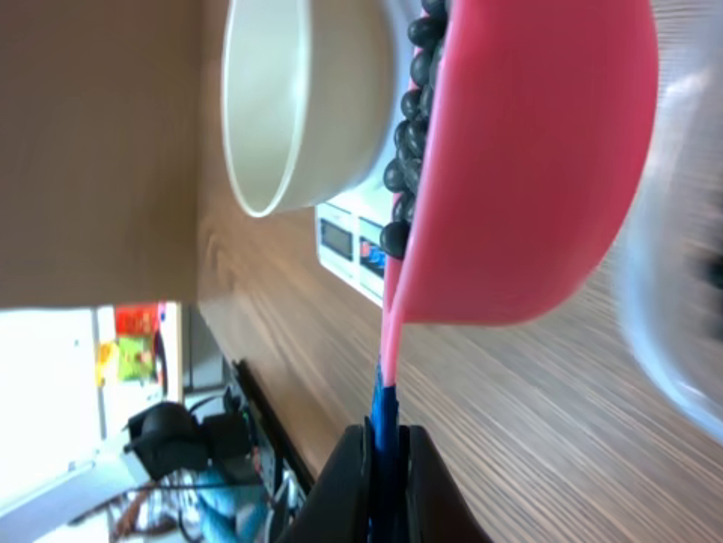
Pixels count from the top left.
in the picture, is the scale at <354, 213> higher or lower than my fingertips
Higher.
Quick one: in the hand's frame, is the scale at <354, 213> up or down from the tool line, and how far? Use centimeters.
Down 4.4 cm.
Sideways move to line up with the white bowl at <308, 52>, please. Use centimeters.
Left 3.9 cm.
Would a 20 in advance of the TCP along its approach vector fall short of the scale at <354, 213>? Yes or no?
No.
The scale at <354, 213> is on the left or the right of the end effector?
Left.
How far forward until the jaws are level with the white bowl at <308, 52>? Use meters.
0.182 m.
